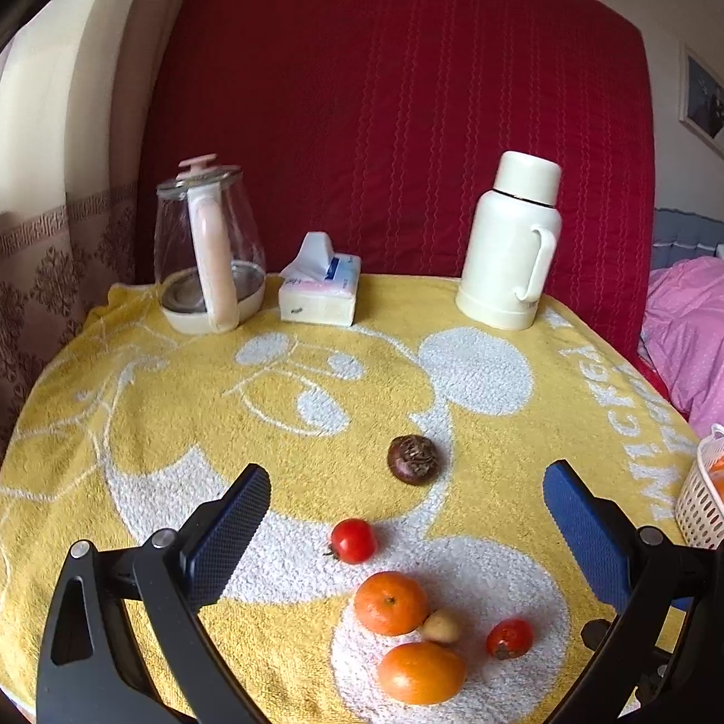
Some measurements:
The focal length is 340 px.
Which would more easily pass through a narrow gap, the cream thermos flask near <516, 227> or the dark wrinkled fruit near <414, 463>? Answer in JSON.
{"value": "the dark wrinkled fruit"}
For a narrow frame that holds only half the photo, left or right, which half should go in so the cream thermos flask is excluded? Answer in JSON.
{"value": "left"}
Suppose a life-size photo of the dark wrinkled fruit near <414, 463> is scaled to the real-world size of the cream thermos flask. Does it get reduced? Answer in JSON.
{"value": "no"}
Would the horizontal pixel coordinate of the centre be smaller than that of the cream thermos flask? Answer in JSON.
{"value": "yes"}
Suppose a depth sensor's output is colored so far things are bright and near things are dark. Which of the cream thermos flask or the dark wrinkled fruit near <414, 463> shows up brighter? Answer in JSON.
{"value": "the cream thermos flask"}
